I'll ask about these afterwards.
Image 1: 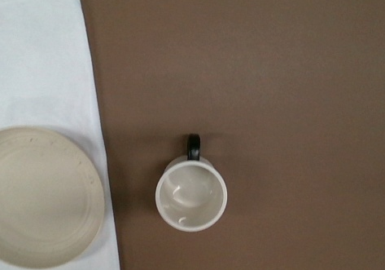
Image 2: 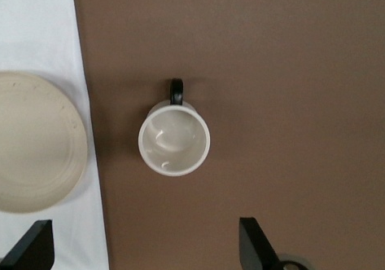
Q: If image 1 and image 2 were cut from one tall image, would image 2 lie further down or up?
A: Down.
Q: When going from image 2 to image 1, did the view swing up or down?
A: Up.
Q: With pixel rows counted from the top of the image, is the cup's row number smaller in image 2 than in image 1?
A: Yes.
